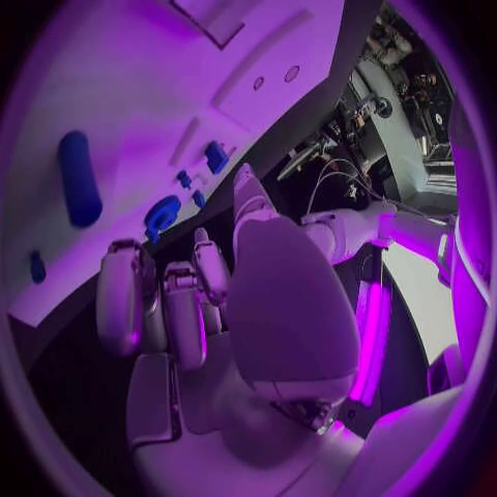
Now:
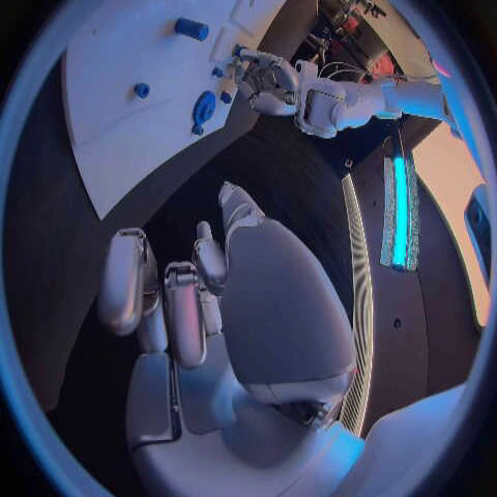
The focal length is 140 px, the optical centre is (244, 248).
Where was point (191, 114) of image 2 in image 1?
[141, 223]
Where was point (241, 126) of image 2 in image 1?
[222, 206]
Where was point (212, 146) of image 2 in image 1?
[180, 229]
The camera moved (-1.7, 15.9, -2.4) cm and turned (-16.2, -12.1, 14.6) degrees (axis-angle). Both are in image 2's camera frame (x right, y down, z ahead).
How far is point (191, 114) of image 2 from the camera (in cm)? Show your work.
Same point in image 1: (141, 223)
Lens distortion: too large to triangulate
Estimated depth ≈ 20.9 cm
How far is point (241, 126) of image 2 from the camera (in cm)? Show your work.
Same point in image 1: (222, 206)
Lens distortion: too large to triangulate
Estimated depth ≈ 53.8 cm
